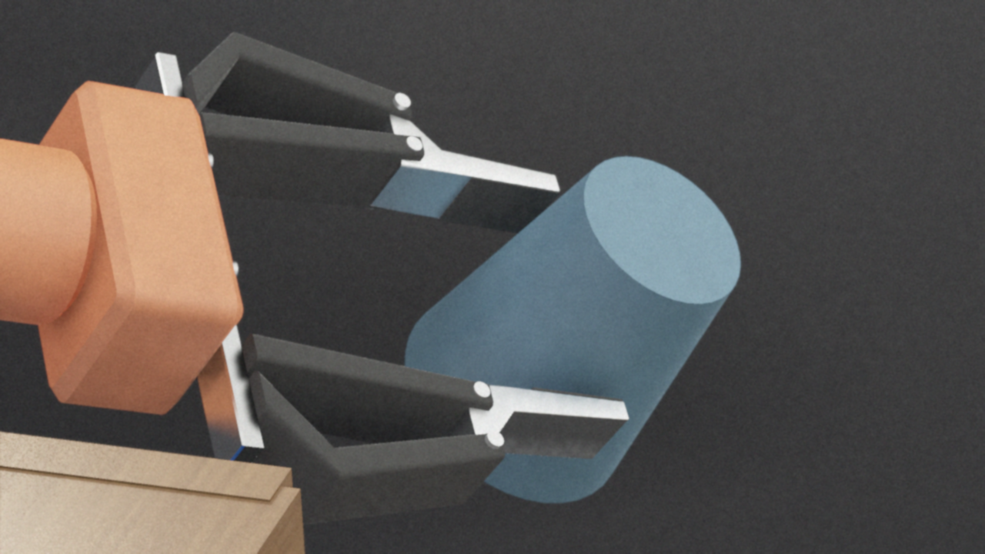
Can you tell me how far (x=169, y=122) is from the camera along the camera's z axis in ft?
2.646

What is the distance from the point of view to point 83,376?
784 millimetres

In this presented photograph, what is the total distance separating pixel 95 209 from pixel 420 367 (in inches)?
5.26

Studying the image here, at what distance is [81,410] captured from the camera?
3.539 feet

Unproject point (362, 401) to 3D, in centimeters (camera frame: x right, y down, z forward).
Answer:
(-3.2, 3.1, 80.9)

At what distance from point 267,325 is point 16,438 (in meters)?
0.529

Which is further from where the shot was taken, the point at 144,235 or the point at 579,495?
the point at 579,495

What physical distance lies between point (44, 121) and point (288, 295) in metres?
0.109

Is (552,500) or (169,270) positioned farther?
(552,500)

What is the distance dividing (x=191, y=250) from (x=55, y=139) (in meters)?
0.053

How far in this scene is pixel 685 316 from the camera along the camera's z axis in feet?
2.768

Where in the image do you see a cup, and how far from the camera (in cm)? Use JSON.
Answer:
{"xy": [588, 309], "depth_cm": 84.3}

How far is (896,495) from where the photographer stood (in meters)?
1.216

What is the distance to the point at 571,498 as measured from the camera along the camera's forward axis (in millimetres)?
889

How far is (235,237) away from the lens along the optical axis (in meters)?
1.072

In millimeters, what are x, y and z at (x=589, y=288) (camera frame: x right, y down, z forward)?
(25, 3, 841)

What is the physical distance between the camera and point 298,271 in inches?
42.75

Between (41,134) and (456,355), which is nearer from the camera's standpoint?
(456,355)
